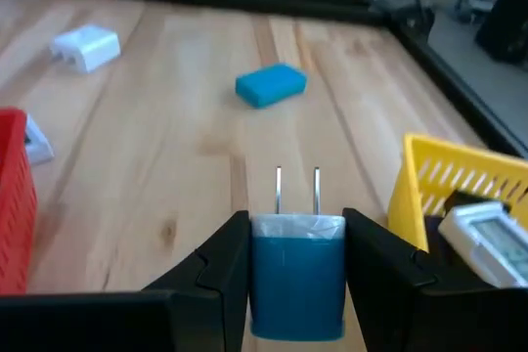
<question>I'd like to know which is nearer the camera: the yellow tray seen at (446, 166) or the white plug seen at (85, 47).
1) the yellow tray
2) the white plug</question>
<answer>1</answer>
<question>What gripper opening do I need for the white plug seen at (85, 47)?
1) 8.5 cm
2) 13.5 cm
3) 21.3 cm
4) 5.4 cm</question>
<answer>4</answer>
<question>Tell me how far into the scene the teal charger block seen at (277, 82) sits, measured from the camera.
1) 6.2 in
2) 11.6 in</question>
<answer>2</answer>
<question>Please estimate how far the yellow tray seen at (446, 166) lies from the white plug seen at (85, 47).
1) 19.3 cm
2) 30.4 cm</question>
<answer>2</answer>
